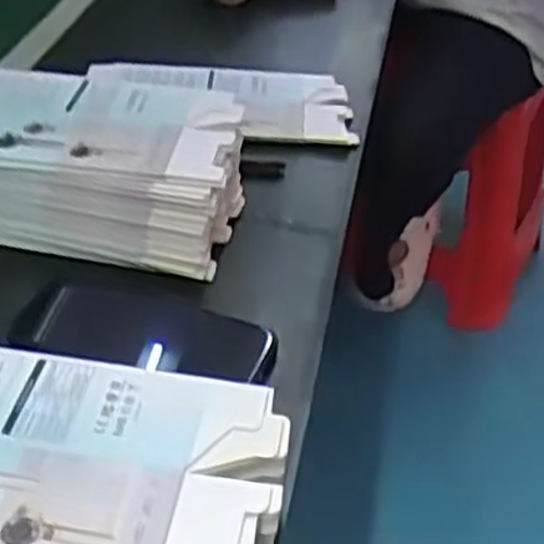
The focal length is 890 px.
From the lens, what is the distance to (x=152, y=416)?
0.398 metres

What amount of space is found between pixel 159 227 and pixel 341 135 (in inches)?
8.99

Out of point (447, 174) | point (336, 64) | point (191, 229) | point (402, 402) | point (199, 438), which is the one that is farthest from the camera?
point (402, 402)

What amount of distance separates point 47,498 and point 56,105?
0.337 m

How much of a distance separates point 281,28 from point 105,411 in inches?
29.36

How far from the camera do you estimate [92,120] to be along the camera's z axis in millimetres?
607

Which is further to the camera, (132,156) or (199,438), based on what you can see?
(132,156)

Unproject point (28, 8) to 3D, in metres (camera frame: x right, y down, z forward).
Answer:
(-0.313, -0.338, 1.146)

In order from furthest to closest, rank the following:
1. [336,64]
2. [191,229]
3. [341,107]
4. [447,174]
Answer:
[447,174] → [336,64] → [341,107] → [191,229]

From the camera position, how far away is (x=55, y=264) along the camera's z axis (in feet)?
1.982

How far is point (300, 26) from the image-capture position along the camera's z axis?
3.386ft

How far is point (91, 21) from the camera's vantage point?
1059 millimetres

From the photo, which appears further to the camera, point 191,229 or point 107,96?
point 107,96

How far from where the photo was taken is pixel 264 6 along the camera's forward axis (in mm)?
1043

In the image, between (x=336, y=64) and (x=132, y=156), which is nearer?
(x=132, y=156)

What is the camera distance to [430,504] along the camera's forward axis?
5.999 ft

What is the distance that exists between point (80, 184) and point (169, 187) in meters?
0.058

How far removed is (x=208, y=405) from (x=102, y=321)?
243 mm

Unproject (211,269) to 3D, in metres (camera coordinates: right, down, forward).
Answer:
(-0.040, -0.002, 0.584)

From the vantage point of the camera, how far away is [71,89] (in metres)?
0.643

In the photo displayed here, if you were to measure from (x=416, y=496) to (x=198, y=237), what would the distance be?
1.375 metres

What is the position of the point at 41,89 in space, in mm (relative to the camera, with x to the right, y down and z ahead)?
(-166, -132, 642)

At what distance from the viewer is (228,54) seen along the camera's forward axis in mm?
1109
